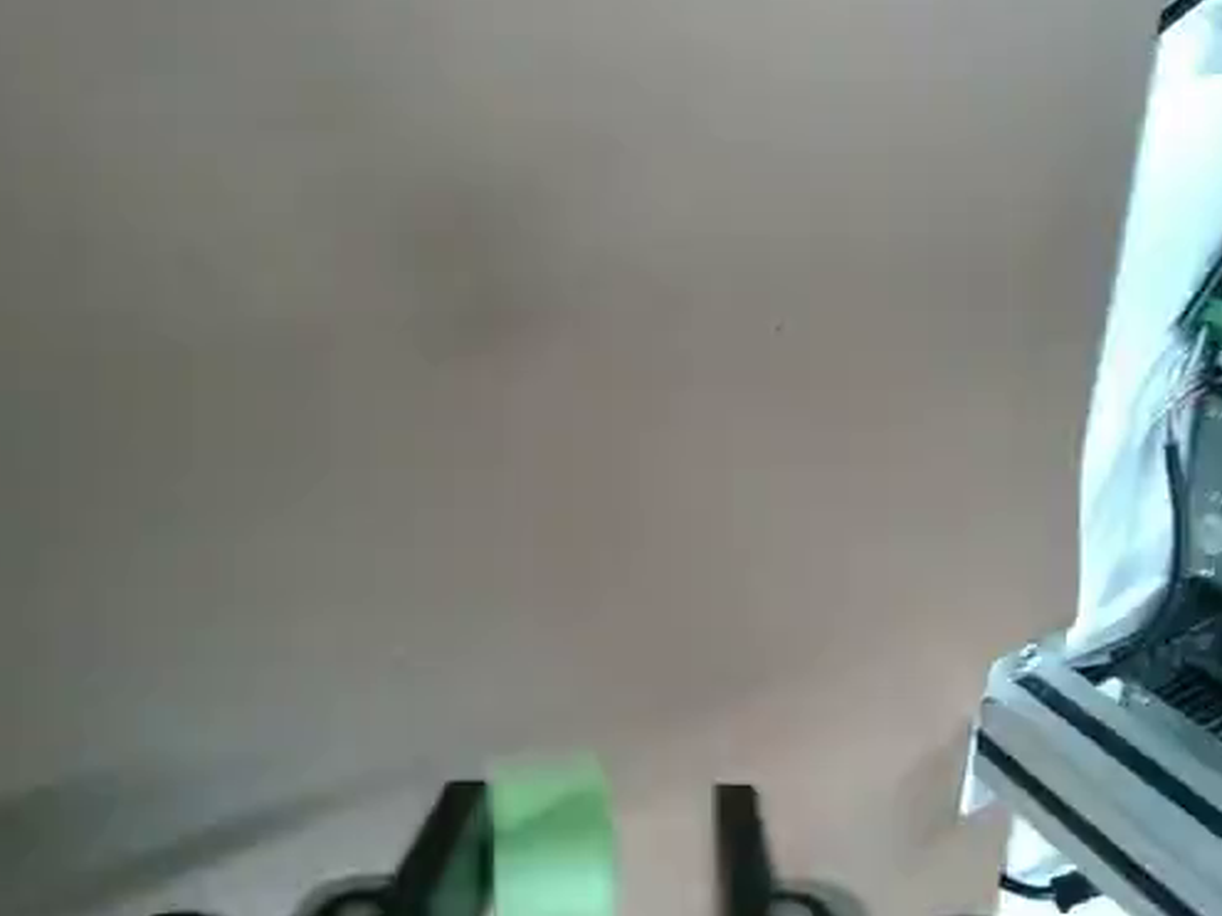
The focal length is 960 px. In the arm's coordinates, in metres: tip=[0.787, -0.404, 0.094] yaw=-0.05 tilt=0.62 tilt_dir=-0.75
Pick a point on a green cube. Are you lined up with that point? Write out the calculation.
Green cube: at (549, 850)
Spot straight below the gripper: (592, 812)
Error right in the picture ~ -0.008 m
Error up in the picture ~ -0.003 m
Picture right, in the arm's axes = (cos(yaw), sin(yaw)) = (cos(-0.05), sin(-0.05)) = (0.999, -0.050)
Picture up, in the arm's axes = (-sin(yaw), cos(yaw)) = (0.050, 0.999)
Move = error right * picture right + error up * picture up = -0.008 * (0.999, -0.050) + (-0.003) * (0.050, 0.999) = (-0.008, -0.003) m
Goal = tip + move = (0.787, -0.404) + (-0.008, -0.003) = (0.779, -0.407) m
Distance to move = sqrt((-0.008)**2 + (-0.003)**2) = 0.009 m
Lined up (within 0.02 m)? 0.009 < 0.02, so yes
